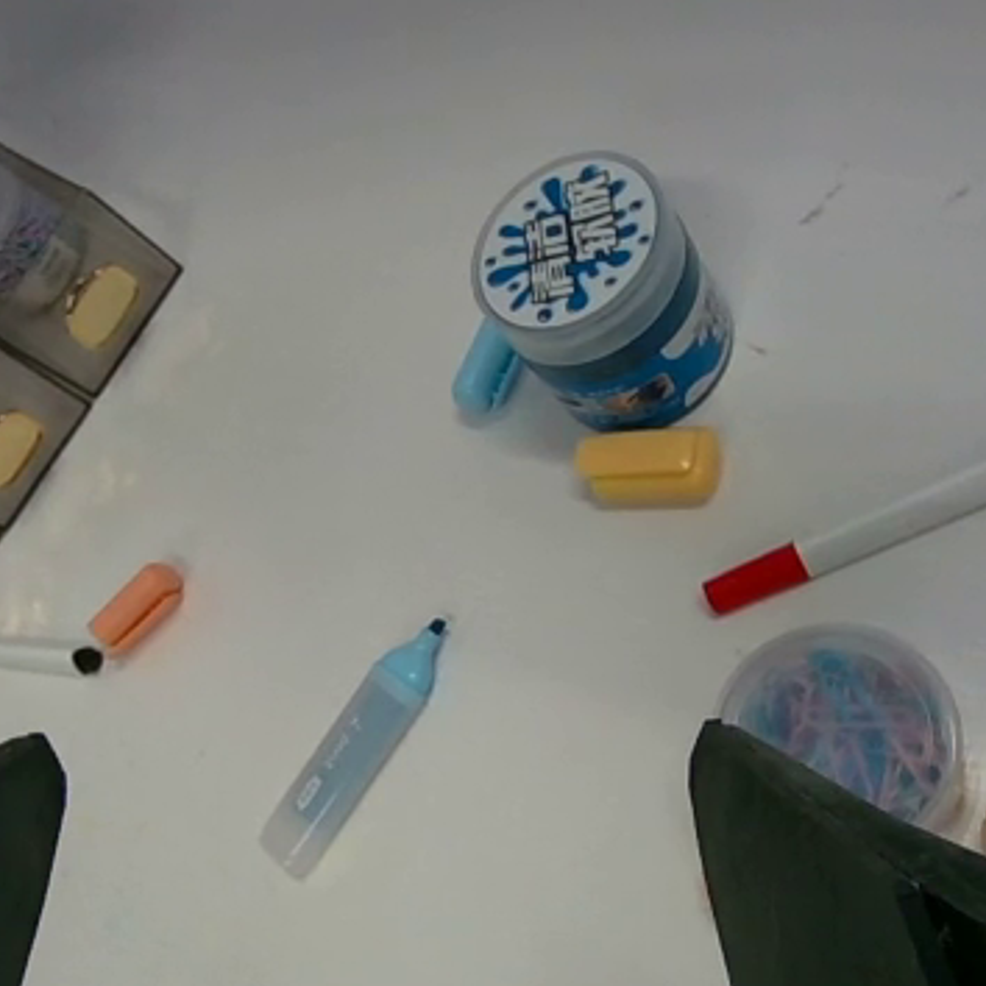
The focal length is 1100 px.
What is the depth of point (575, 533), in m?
0.377
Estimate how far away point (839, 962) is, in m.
0.097
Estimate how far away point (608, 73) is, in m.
0.431
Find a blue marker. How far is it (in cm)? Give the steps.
Location: (385, 708)
Edges: (278, 862), (441, 622)
Apparent span = √((441 - 278)² + (862 - 622)²) = 290 px
True span ≈ 10.3 cm
Distance = focal length · true span / apparent span = 1100 · 10.3 / 290 = 39.1 cm
